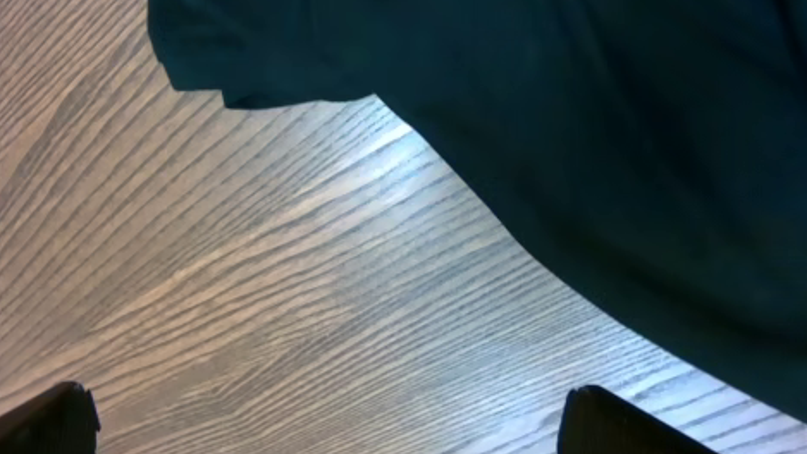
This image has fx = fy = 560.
**How far is it from the fingertips to the black garment at (620, 49) (cm)? Leave out the unit.**
20.0

